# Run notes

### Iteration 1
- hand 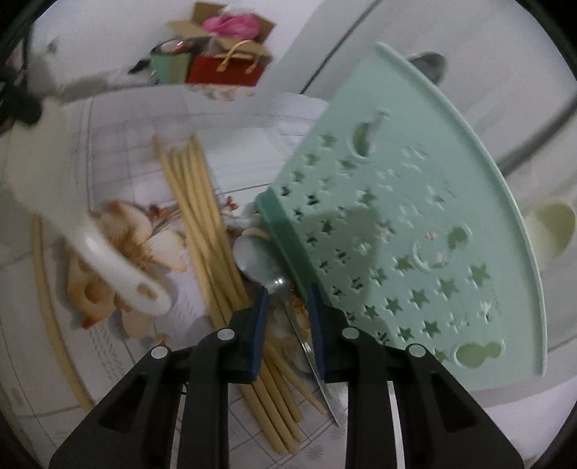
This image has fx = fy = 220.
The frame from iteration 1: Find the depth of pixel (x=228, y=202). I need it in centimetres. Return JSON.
{"estimate_cm": 16.4}
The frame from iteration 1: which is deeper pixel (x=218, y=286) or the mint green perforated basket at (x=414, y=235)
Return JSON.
{"estimate": "pixel (x=218, y=286)"}

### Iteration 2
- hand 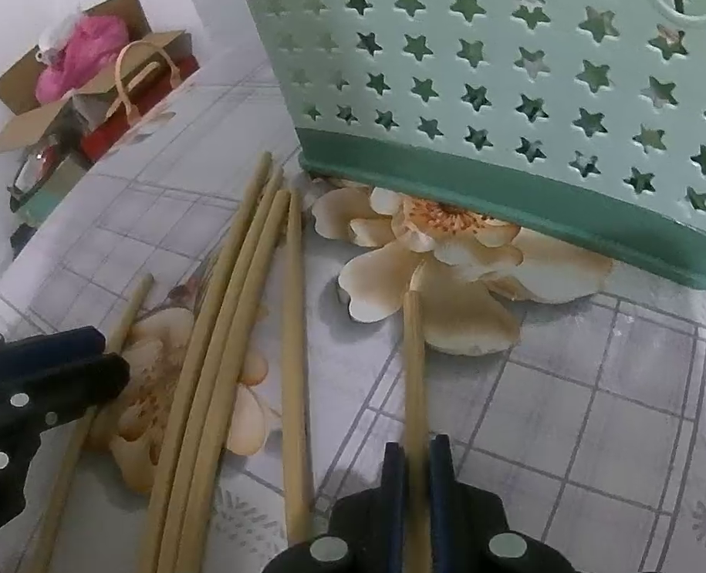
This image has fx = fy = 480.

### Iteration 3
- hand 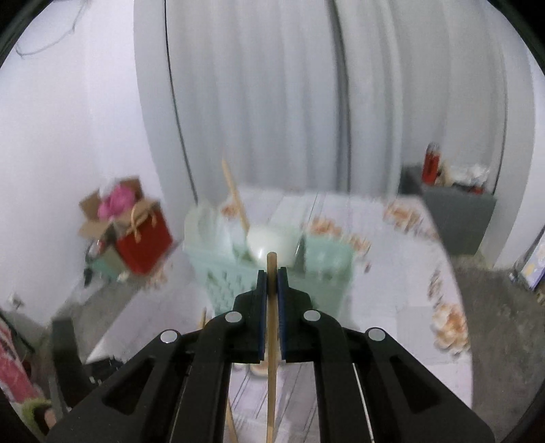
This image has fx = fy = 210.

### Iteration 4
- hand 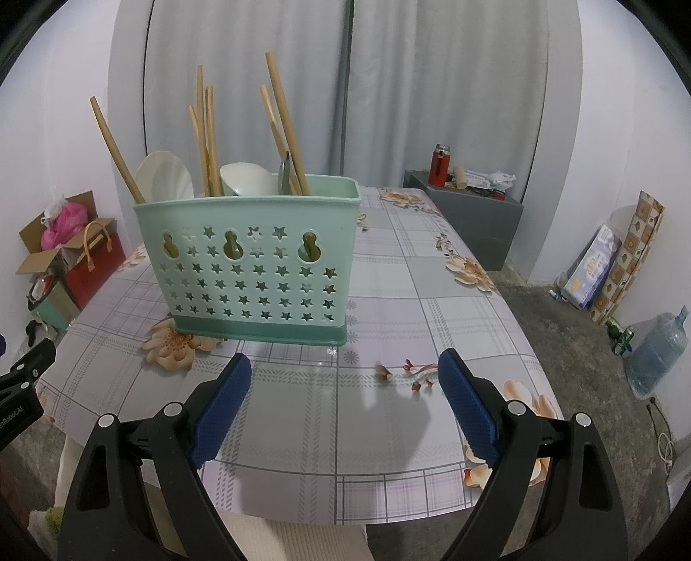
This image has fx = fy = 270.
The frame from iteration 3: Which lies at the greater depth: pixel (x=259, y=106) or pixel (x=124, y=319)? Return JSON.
{"estimate": "pixel (x=259, y=106)"}
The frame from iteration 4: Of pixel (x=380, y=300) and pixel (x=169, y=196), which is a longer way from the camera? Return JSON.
{"estimate": "pixel (x=380, y=300)"}
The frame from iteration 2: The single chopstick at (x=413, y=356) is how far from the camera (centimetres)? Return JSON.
{"estimate_cm": 14.5}
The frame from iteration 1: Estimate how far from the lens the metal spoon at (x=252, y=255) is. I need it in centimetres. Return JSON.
{"estimate_cm": 15.3}
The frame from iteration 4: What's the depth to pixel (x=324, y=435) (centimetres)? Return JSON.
{"estimate_cm": 17.9}
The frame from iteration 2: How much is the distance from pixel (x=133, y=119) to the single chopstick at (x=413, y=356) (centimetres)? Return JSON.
{"estimate_cm": 107.7}
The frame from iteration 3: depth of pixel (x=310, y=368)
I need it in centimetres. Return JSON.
{"estimate_cm": 22.2}
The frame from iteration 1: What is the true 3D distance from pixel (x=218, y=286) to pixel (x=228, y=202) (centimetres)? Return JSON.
{"estimate_cm": 6.5}
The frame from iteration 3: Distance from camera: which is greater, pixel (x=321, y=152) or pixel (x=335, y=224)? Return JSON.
{"estimate": "pixel (x=321, y=152)"}
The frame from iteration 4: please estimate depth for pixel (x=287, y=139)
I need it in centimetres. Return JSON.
{"estimate_cm": 16.8}
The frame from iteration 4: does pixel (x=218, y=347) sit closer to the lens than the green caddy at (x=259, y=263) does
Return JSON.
{"estimate": false}
